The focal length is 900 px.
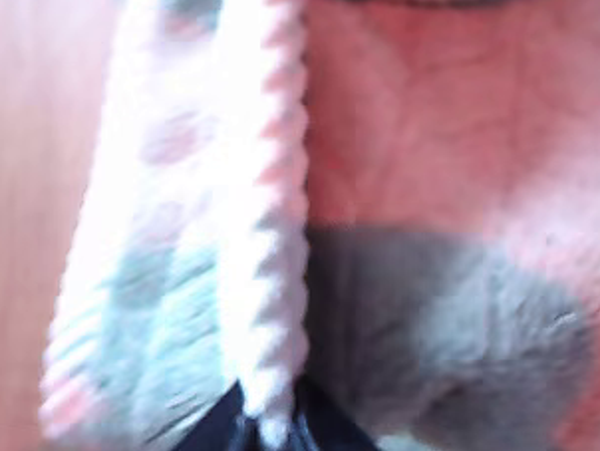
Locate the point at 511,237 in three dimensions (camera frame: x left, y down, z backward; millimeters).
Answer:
(-43, 2, -185)

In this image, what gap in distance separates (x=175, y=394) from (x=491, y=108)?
88 millimetres

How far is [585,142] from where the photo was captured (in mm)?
186

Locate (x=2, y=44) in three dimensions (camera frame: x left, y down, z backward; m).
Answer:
(0.084, -0.051, -0.248)

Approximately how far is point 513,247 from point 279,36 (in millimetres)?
74

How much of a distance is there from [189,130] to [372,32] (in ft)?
0.158

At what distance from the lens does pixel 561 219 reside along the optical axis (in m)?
0.184

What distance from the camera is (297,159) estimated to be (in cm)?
14.0

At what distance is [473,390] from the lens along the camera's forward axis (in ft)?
0.578

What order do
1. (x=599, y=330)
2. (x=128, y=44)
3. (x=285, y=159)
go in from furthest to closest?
(x=128, y=44) → (x=599, y=330) → (x=285, y=159)

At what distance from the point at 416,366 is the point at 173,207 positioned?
6.3cm

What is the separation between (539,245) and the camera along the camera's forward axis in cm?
18.3

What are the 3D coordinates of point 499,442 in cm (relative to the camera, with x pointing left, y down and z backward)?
(-3.8, 4.1, -17.5)

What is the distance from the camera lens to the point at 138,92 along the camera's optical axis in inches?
8.16

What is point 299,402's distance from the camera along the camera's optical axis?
12.2cm

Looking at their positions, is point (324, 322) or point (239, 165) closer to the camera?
point (239, 165)

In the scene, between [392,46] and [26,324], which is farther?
[26,324]

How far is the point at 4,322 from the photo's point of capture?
226mm

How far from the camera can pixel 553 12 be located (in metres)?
0.185

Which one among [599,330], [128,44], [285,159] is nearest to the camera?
[285,159]
